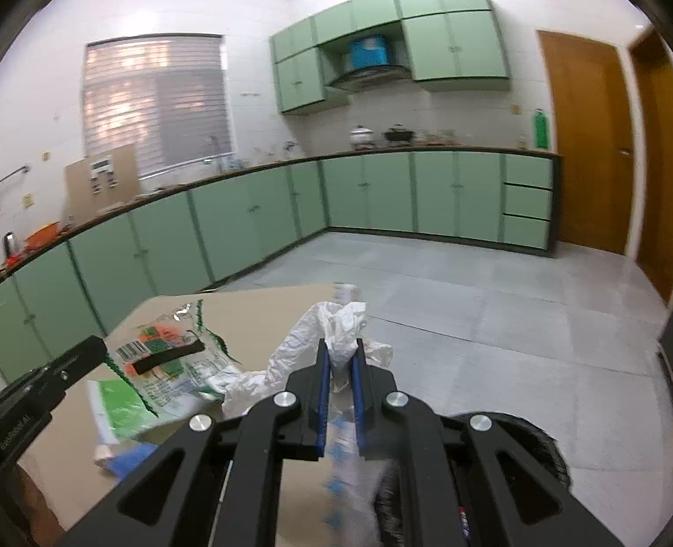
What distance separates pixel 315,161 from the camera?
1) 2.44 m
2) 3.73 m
1)
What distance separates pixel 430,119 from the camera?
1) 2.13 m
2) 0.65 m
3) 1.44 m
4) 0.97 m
1)
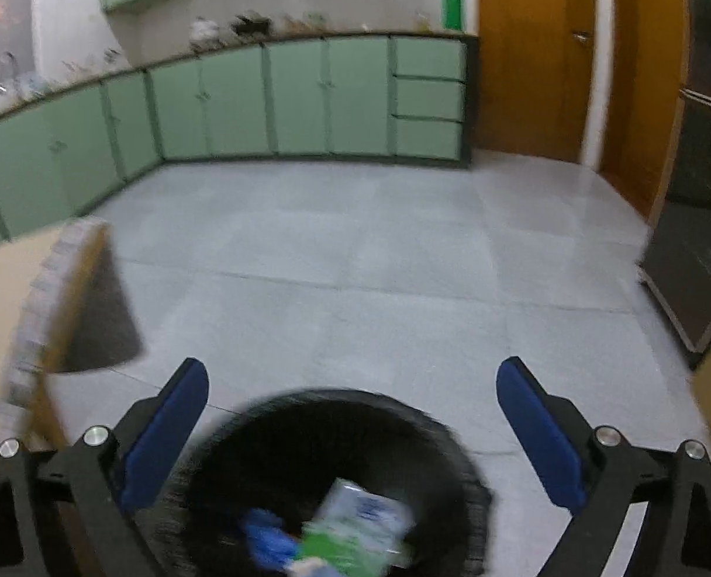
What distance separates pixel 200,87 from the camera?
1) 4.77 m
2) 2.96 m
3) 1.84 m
3)
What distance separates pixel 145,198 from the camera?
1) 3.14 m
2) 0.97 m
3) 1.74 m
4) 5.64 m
3)
